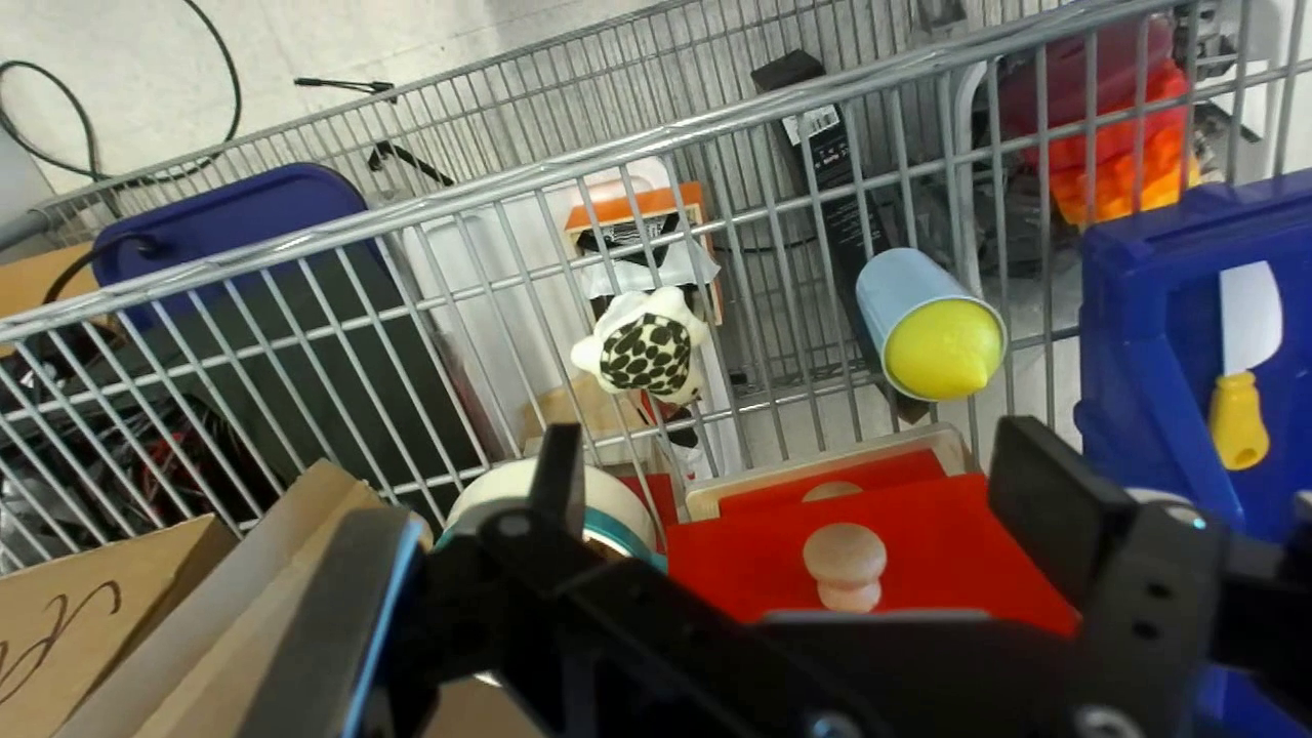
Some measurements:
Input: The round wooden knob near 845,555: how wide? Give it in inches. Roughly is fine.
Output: Looks like 1 in.
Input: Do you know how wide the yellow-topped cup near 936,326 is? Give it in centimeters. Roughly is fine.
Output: Looks like 5 cm.
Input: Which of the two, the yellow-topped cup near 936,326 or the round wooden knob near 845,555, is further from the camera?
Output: The yellow-topped cup sits farther back.
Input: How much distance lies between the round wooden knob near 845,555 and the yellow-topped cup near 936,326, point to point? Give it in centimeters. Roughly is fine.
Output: Approximately 11 cm.
